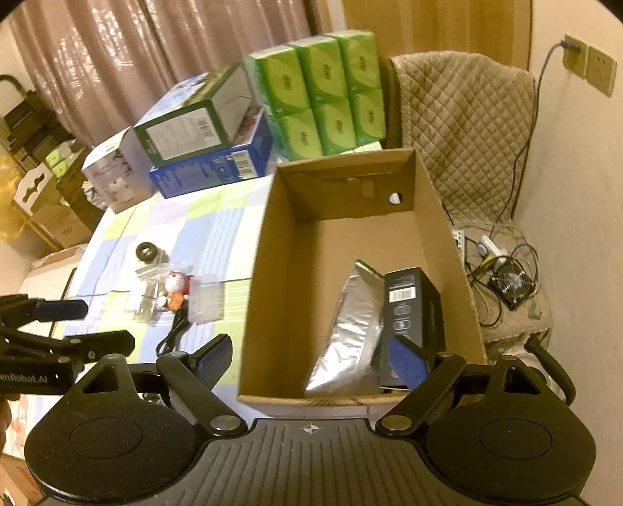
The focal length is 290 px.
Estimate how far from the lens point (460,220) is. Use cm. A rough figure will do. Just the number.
81

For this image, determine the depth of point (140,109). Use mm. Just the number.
1323

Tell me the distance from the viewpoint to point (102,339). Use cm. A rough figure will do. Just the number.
14

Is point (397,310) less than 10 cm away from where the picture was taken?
no

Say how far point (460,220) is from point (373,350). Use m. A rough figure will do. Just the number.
0.68

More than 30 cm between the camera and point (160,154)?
yes

